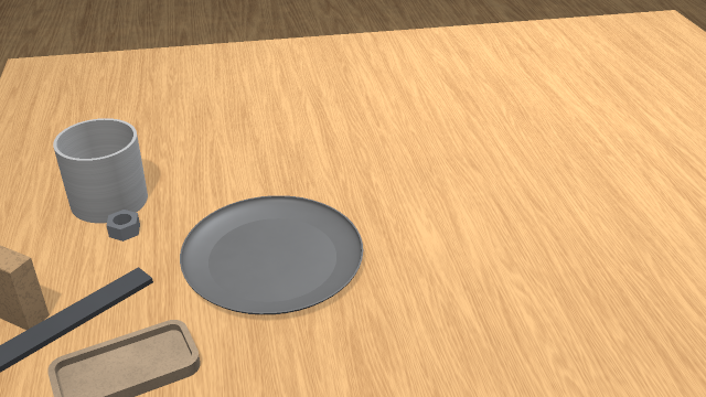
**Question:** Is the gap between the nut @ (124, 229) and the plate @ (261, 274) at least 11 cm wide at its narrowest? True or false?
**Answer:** false

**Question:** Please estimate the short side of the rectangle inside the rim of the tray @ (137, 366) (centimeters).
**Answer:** 5

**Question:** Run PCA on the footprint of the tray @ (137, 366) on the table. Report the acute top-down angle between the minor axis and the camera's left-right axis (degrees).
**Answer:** 62

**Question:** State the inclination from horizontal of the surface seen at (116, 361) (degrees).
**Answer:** 0

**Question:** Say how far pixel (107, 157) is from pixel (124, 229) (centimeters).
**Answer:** 8

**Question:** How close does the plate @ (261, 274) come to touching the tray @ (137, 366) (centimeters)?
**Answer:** 4

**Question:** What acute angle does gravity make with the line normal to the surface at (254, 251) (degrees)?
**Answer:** 0

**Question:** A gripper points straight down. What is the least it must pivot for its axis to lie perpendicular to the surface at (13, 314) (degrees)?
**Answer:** 90

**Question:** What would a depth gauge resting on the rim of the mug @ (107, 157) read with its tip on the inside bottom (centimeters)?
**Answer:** 8

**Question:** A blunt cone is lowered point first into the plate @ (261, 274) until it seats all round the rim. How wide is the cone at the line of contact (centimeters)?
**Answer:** 19

